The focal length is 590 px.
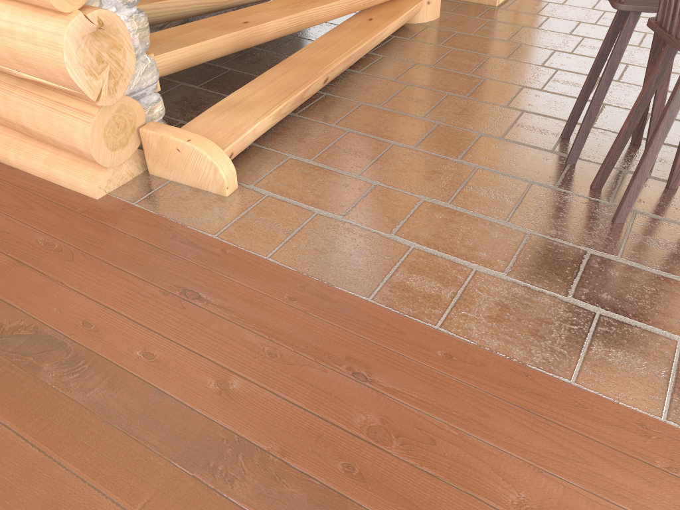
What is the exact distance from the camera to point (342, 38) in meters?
4.24

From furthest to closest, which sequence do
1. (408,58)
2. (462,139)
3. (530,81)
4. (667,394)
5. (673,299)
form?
(408,58), (530,81), (462,139), (673,299), (667,394)

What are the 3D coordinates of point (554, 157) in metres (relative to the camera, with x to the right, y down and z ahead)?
(1.21, -0.55, 3.32)

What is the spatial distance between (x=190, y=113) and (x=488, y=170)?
6.18 feet

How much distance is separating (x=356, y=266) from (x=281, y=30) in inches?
81.8

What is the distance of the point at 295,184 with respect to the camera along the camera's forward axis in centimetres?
309

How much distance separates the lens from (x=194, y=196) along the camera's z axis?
2989mm

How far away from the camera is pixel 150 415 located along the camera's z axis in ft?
6.45

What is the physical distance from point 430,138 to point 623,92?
1550 mm

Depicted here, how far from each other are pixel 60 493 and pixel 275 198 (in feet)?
5.44

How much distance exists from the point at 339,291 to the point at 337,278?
8 cm

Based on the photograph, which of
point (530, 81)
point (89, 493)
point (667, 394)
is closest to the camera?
point (89, 493)

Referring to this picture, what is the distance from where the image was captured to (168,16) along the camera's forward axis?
3.79 m

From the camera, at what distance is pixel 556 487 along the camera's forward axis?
1.77 metres

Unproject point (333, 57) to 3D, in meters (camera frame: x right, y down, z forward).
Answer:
(-0.04, -1.33, 3.96)

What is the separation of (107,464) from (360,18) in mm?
3829

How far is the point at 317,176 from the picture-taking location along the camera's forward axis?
10.3 feet

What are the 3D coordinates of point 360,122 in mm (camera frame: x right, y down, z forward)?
(129, -819, 3643)

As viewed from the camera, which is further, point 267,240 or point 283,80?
point 283,80

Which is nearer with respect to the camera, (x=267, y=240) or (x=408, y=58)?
(x=267, y=240)

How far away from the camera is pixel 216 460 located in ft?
6.02

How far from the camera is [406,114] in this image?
3733 mm

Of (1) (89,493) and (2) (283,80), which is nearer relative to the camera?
(1) (89,493)
